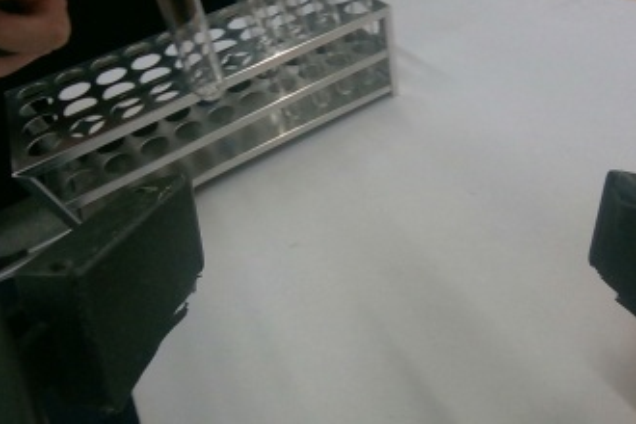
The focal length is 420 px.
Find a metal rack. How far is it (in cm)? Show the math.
Pixel: (112, 126)
Edge pixels: (14, 172), (390, 27)
Span in the image = sqrt((390 - 14)^2 + (172 - 27)^2) = 403 px
Physical span: about 24.1 cm
Depth = focal length * physical span / span in the image = 420 * 24.1 / 403 = 25.1 cm
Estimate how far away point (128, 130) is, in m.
0.236
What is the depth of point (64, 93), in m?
0.287
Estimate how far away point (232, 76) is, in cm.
25.2
